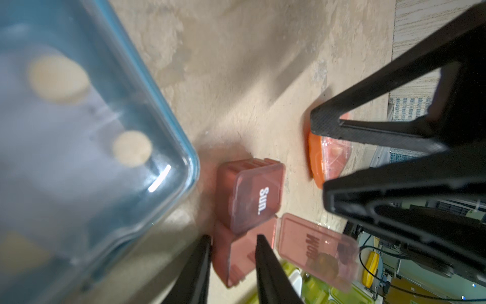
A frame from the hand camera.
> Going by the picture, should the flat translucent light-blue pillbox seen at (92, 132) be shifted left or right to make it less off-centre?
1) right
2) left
1
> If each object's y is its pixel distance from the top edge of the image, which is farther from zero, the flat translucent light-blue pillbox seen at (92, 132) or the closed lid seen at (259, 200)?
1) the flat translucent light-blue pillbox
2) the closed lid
2
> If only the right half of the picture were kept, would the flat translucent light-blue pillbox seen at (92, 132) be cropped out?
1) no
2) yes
2
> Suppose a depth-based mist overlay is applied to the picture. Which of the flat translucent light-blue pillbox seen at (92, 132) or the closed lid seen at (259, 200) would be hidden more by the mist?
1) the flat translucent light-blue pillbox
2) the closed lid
2
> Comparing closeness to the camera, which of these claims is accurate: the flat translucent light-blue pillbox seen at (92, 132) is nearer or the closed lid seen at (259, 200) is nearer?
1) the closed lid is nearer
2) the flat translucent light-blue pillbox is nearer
2
